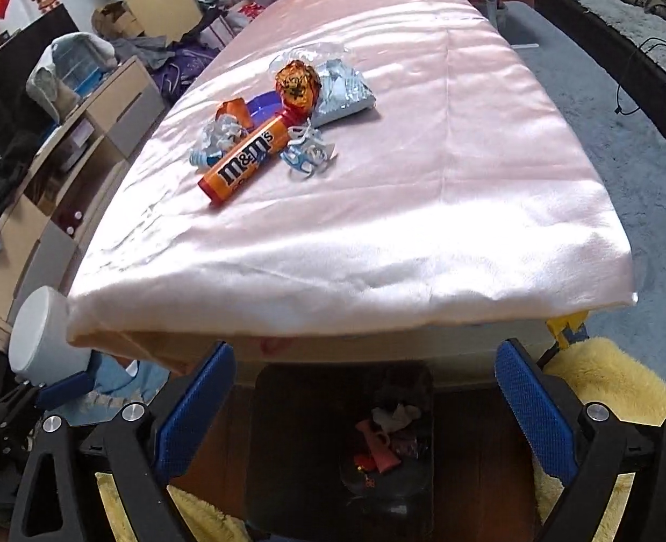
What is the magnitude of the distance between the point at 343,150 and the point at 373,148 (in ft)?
0.08

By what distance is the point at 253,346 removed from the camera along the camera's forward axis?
374 mm

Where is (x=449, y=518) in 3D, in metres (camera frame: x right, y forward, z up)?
(0.160, 0.366, -0.369)

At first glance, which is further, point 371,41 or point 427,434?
point 427,434

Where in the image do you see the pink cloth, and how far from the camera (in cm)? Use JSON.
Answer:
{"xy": [417, 201], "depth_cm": 19.3}

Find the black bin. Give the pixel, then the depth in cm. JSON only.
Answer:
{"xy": [278, 438], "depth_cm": 32.8}

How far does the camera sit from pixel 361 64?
32.2 cm

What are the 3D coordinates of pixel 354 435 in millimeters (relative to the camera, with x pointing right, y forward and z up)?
(29, 476, -259)

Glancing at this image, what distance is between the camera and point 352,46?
36.0 centimetres

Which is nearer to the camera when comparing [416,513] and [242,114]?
[242,114]

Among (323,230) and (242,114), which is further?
(242,114)

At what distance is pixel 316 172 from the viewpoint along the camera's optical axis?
0.25 m

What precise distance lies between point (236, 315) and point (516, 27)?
1.58 meters

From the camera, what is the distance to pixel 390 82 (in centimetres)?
28.2

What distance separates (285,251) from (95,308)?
23.3cm

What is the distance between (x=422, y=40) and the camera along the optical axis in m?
0.31

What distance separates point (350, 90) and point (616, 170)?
0.69 metres

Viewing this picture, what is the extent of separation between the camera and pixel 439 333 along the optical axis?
0.31 metres

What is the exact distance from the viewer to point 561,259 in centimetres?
14.2
